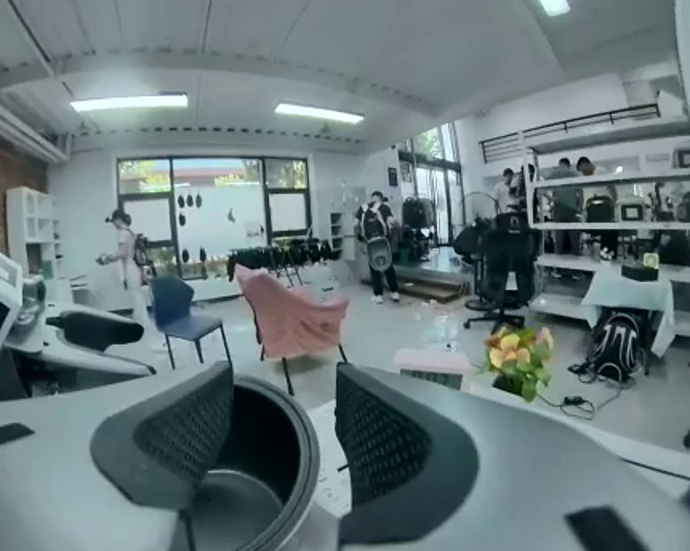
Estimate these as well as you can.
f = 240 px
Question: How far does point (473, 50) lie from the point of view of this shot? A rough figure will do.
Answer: Roughly 190 centimetres.

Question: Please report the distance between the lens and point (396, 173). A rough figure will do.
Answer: That's 538 centimetres.

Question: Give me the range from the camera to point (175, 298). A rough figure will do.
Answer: 168 centimetres, roughly.

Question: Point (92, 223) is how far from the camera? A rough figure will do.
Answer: It's 233 centimetres away.

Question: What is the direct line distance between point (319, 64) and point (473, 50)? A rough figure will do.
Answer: roughly 169 centimetres

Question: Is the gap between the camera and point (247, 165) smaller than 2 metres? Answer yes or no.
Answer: no

